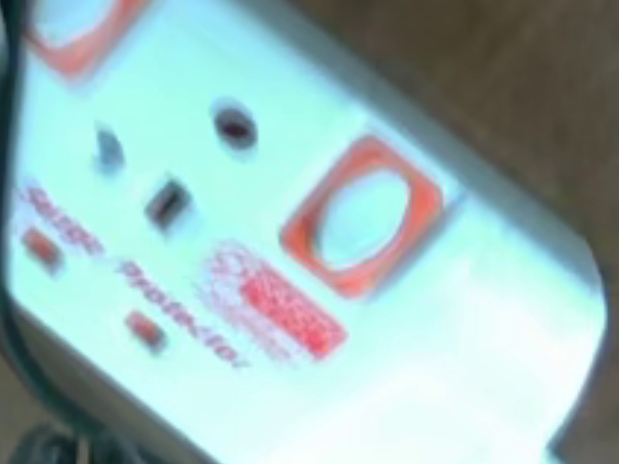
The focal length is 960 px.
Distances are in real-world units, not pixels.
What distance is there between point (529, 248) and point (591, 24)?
36 mm

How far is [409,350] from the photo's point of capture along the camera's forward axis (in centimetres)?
16.0

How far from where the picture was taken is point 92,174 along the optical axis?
0.151 m

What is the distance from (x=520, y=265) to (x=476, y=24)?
3.9 cm

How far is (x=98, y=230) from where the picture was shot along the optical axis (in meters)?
0.156

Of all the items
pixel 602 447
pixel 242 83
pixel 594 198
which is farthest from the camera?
pixel 602 447

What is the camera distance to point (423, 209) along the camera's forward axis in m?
0.151

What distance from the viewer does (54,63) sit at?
14.1 centimetres

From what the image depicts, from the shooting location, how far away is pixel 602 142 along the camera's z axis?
0.548 ft

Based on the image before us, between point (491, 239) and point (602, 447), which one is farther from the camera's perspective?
point (602, 447)

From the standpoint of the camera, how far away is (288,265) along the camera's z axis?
155mm

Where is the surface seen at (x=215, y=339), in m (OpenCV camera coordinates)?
(-0.016, 0.018, 0.163)

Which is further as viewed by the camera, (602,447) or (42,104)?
(602,447)

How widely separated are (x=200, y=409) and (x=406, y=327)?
4.0 cm

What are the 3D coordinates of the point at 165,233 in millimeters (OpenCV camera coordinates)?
(-23, 0, 155)

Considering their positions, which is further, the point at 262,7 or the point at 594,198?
the point at 594,198

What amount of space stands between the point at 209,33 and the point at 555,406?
7.9cm

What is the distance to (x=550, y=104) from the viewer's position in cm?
16.5

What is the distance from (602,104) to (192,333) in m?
0.075

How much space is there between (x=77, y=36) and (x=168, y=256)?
3.9 centimetres

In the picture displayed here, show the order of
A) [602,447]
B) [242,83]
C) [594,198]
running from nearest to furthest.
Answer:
[242,83] → [594,198] → [602,447]

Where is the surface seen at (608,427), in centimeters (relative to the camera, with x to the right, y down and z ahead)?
(5.2, 3.4, 19.3)

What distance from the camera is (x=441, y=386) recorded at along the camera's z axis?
163mm
